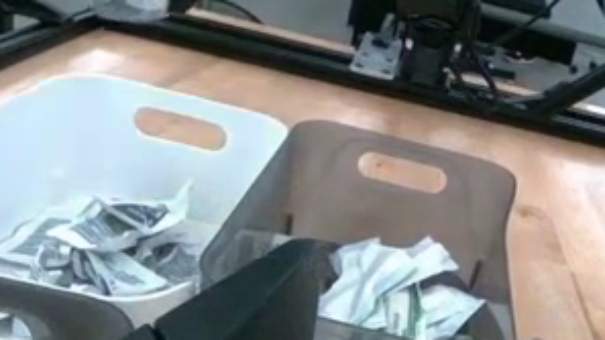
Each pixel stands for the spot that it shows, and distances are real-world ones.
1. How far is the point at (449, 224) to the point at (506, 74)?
17.6 in
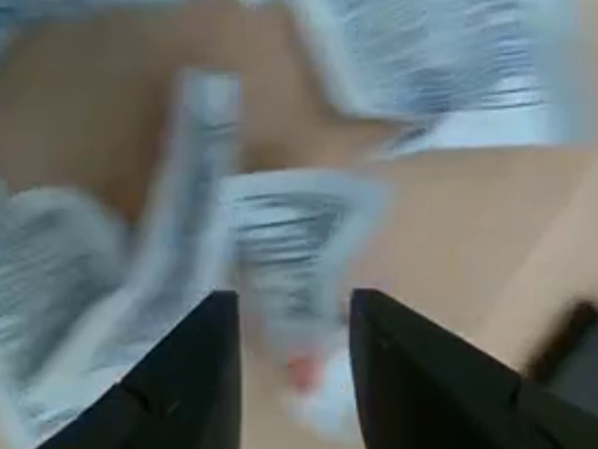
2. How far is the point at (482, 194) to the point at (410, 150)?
1.1 in
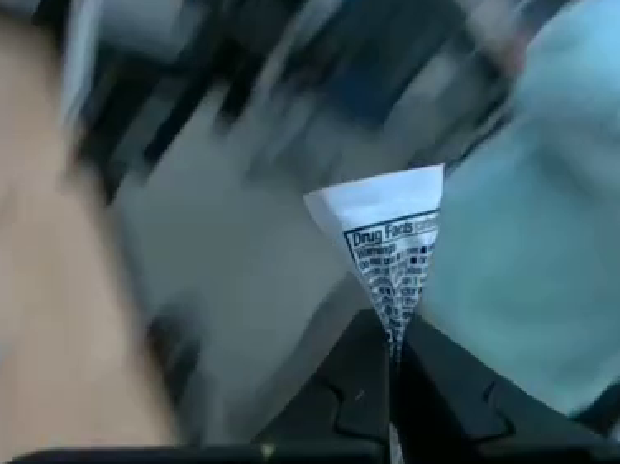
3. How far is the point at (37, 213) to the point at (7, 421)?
7.7 in
